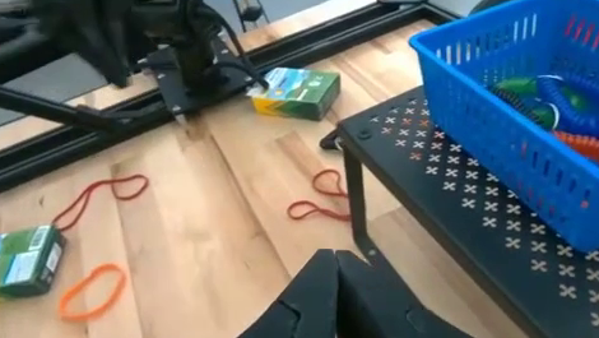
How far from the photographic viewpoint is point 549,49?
275mm

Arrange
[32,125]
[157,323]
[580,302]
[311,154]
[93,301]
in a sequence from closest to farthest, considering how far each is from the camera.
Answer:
[580,302] < [157,323] < [93,301] < [311,154] < [32,125]

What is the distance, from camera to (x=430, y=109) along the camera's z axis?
266mm

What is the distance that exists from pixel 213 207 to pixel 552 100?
1.083 ft

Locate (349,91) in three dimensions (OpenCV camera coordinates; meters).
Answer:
(0.068, -0.104, 0.565)

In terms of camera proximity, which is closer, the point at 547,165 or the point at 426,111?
the point at 547,165

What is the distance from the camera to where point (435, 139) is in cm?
26.4

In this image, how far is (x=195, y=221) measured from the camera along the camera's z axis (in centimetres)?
44.0

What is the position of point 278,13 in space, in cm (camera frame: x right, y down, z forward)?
(-14.6, -107.4, 292.5)

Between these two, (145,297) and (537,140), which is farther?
(145,297)

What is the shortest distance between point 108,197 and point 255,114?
214mm

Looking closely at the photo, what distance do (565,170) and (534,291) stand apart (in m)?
0.056

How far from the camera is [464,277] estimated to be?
338 mm

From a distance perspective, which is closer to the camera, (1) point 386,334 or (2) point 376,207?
(1) point 386,334

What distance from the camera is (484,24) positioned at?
256 millimetres

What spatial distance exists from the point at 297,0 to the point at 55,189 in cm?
279.2

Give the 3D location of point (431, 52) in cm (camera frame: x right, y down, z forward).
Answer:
(7.3, -6.4, 23.3)

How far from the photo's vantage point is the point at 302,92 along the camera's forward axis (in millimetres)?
533

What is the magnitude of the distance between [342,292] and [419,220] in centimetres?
15.7

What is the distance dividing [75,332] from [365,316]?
0.382m

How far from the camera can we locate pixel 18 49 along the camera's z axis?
73.6 centimetres

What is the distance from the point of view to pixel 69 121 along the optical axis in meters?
0.527

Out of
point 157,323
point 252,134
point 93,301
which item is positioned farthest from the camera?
point 252,134
